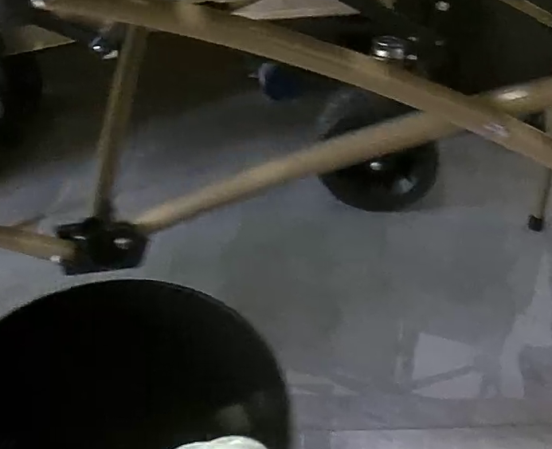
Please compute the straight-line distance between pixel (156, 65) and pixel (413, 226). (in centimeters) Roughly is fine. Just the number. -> 81
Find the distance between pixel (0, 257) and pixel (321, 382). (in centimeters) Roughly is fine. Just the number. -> 54
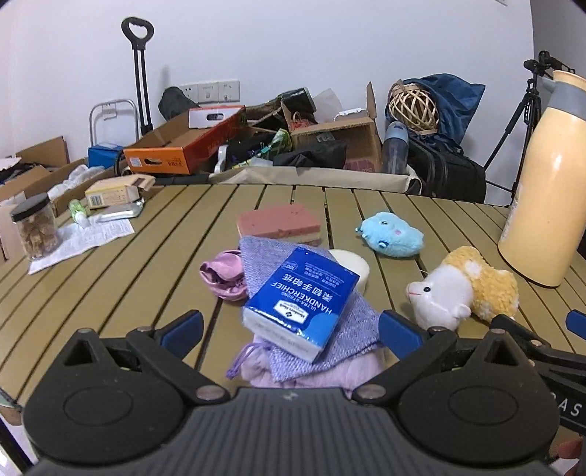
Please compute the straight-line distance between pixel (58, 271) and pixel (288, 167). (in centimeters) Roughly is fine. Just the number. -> 50
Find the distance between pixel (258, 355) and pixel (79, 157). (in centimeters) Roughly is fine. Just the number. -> 152
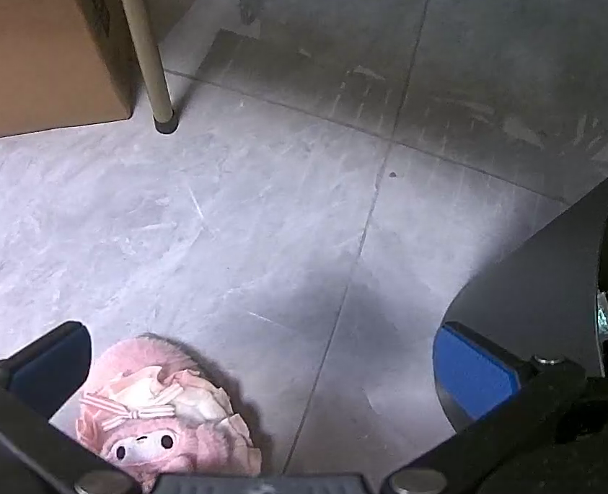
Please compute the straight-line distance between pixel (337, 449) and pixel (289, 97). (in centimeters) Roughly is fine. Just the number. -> 35
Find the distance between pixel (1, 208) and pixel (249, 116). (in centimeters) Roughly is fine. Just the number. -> 28
